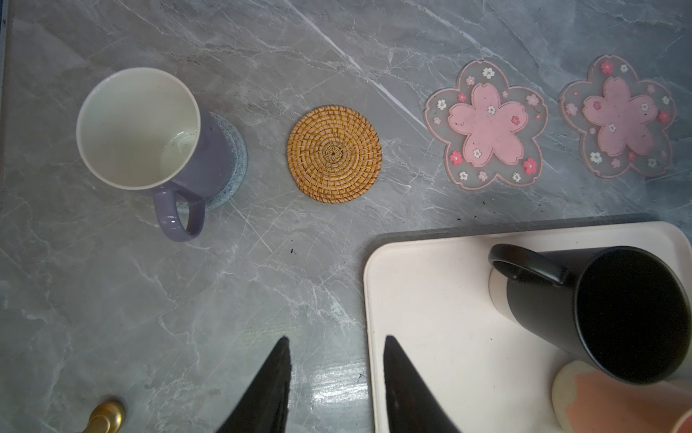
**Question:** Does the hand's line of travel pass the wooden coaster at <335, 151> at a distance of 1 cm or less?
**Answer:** no

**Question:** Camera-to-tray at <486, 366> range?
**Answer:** about 26 cm

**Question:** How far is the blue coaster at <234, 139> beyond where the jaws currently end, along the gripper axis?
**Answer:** about 21 cm

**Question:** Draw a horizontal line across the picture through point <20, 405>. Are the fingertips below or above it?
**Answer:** above

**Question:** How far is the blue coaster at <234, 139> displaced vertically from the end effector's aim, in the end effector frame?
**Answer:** 3 cm up

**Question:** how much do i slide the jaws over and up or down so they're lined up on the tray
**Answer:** 16 cm to the right, 17 cm down

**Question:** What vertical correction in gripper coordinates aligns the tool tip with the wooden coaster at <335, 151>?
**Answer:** 2 cm up

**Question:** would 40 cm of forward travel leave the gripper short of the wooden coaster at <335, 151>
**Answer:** no

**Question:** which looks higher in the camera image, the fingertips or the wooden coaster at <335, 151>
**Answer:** the wooden coaster at <335, 151>

